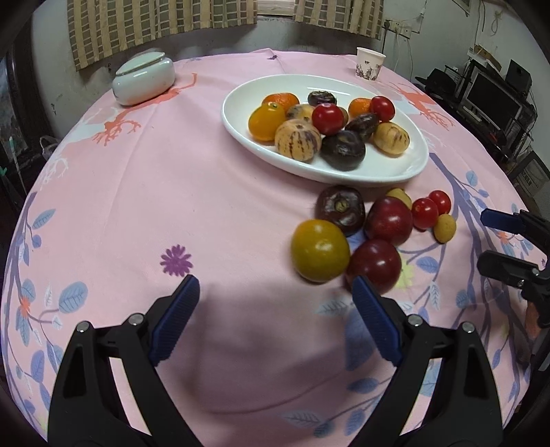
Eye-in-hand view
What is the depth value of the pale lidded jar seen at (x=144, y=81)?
0.271 metres
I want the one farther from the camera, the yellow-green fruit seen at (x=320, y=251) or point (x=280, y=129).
point (x=280, y=129)
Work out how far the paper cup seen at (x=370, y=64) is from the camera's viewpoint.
0.353 metres
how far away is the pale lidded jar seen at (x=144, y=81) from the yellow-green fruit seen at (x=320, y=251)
0.408 metres
